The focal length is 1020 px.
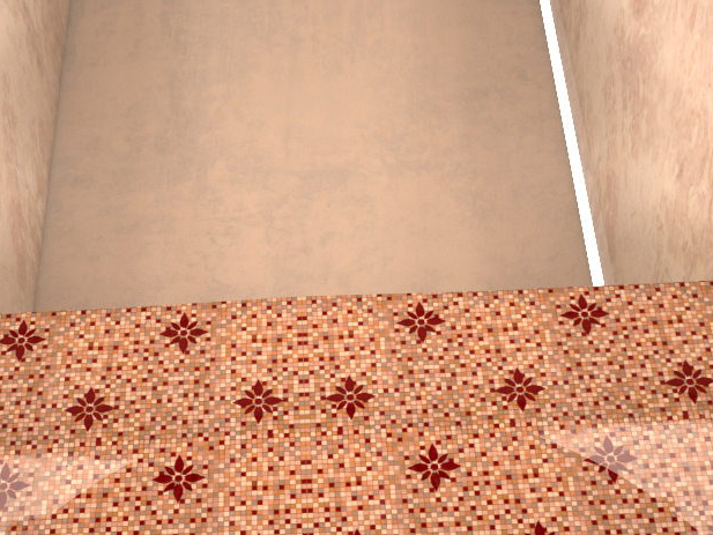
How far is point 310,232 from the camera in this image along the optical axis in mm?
7390

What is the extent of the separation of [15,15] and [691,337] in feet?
17.7

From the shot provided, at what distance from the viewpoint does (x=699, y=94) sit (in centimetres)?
524

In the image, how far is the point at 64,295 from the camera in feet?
23.3

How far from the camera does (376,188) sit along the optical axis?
7.60m

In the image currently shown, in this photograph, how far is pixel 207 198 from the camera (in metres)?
7.57

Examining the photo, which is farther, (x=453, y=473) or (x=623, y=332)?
(x=623, y=332)

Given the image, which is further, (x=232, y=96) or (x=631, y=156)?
(x=232, y=96)

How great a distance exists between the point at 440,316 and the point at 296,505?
847 mm

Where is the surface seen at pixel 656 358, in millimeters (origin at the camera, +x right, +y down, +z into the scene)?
(1015, 310, 3456)

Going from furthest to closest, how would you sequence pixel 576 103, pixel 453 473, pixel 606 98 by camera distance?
pixel 576 103 > pixel 606 98 > pixel 453 473

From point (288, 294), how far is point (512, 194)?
1.82 metres

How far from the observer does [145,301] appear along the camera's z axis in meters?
7.09

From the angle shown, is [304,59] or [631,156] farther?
[304,59]

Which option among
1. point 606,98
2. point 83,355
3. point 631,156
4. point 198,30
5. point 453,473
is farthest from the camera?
point 198,30

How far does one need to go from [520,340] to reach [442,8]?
5.62 meters

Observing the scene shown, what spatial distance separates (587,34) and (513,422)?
475 cm

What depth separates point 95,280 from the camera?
718 cm

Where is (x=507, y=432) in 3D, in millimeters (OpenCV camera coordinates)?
(495, 541, 3311)

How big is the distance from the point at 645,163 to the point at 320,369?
3.40 metres

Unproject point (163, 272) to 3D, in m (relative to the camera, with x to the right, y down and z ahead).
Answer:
(-1.37, 0.03, 7.21)

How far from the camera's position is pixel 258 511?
3.17 metres

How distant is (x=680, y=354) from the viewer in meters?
3.47
